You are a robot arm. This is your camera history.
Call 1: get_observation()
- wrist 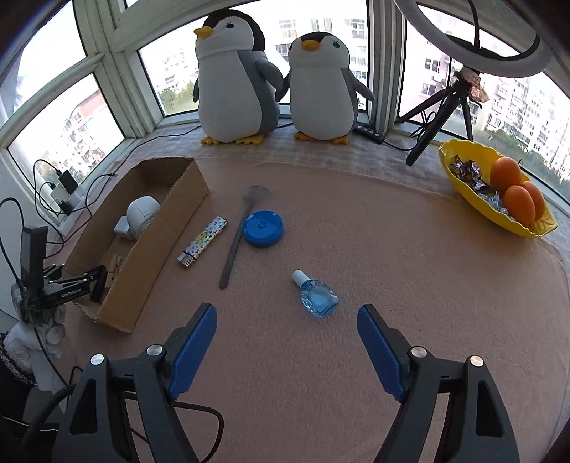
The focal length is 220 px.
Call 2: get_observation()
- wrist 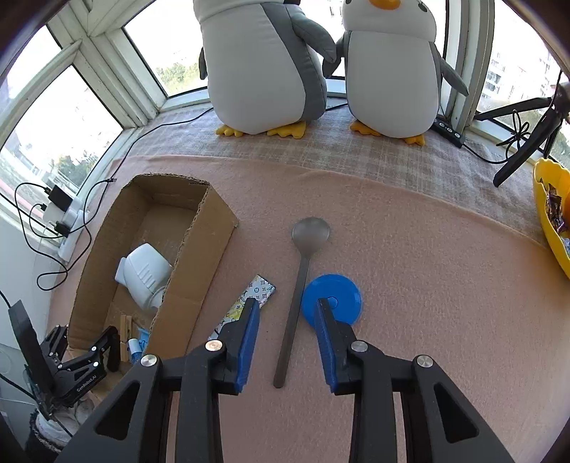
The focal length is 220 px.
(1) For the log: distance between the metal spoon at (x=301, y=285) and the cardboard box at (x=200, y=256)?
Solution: 0.094 metres
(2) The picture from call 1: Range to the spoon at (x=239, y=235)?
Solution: 0.273 metres
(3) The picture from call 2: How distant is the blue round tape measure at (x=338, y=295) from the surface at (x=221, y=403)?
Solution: 0.151 metres
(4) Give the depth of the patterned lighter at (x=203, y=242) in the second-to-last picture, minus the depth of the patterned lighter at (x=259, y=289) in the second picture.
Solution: 0.074 metres
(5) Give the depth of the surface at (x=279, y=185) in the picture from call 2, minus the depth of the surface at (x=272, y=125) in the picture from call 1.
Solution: -0.140 metres
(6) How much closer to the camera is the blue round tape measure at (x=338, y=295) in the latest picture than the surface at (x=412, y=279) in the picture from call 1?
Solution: 0.044 metres
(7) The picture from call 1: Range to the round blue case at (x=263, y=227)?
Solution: 0.262 metres
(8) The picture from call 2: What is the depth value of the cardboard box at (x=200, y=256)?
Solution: 0.185 metres
